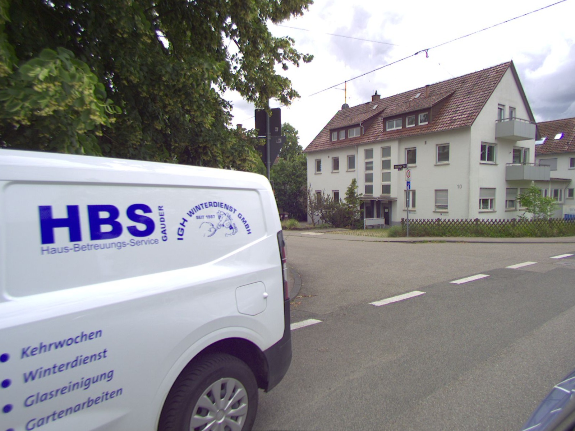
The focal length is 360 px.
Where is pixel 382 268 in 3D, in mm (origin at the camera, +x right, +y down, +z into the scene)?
(2496, 1353, 9495)

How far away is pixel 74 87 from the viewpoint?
7.24 feet

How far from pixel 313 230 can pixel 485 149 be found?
14040 mm

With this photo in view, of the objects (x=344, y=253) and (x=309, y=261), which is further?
(x=344, y=253)

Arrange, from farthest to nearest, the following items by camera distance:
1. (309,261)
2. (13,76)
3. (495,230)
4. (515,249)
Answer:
1. (495,230)
2. (515,249)
3. (309,261)
4. (13,76)

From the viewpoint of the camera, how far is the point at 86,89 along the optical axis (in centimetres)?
235

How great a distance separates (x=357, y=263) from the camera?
10.8 metres

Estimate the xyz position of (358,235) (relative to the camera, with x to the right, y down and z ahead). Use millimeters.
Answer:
(3985, 1092, 20145)

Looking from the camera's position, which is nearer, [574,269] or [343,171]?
[574,269]

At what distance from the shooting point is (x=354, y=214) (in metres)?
27.4

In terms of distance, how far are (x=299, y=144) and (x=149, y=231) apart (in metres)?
70.7

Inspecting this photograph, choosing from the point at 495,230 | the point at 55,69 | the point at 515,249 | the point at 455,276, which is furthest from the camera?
the point at 495,230

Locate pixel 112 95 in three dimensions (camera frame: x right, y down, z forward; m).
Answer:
(-1.29, -0.85, 2.58)

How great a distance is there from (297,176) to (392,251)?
28.9 m

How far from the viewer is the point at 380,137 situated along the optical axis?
28148 mm

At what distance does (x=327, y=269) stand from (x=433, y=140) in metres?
18.6

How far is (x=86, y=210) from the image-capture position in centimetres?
172

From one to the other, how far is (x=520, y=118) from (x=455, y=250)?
18564mm

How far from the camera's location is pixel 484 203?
23.9 m

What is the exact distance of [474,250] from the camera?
12.7 metres

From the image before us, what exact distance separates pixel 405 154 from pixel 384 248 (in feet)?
48.6

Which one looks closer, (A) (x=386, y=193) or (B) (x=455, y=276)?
(B) (x=455, y=276)

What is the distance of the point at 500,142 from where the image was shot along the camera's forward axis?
962 inches
